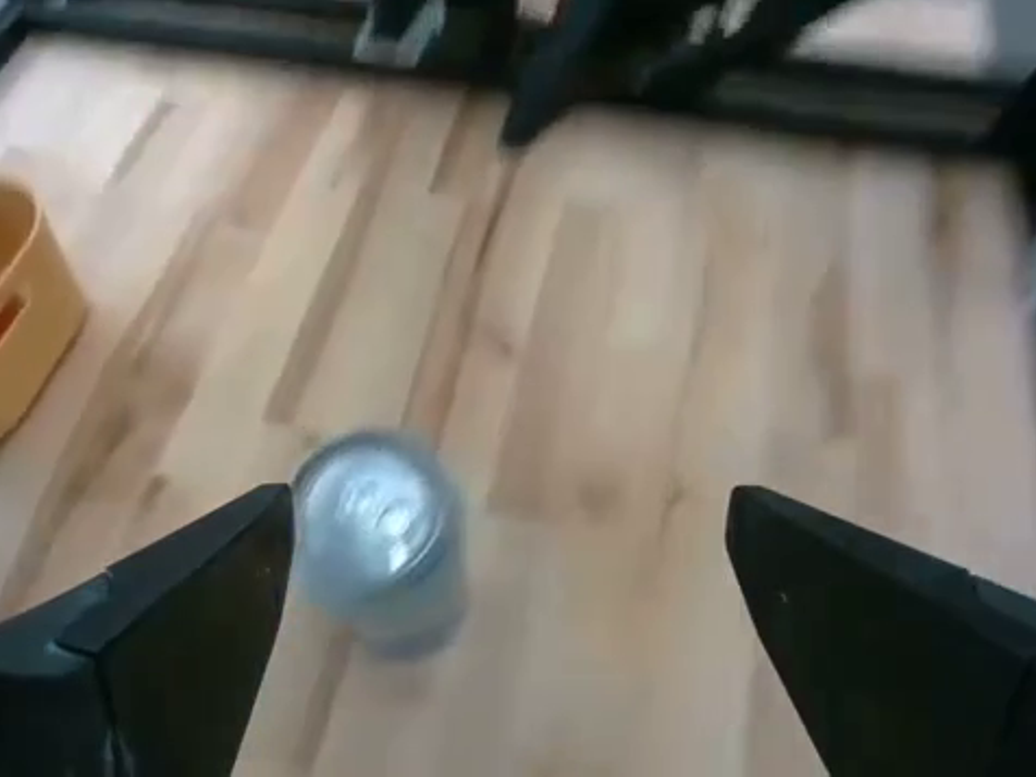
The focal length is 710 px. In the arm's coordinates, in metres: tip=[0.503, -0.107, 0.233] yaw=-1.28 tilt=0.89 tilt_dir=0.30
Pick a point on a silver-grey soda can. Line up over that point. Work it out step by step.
Silver-grey soda can: at (379, 497)
Where the gripper would land: (483, 710)
Offset right in the image ≈ -0.036 m
Offset up in the image ≈ 0.051 m
Image right, in the arm's axes = (cos(yaw), sin(yaw)) = (cos(-1.28), sin(-1.28)) = (0.287, -0.958)
Image up, in the arm's axes = (-sin(yaw), cos(yaw)) = (0.958, 0.287)
Move = offset right * image right + offset up * image up = -0.036 * (0.287, -0.958) + 0.051 * (0.958, 0.287) = (0.039, 0.049) m
Goal = tip + move = (0.503, -0.107) + (0.039, 0.049) = (0.542, -0.058) m
Distance to move = sqrt(0.039^2 + 0.049^2) = 0.063 m
Lined up before moving (within 0.02 m)? 0.063 >= 0.02, so no
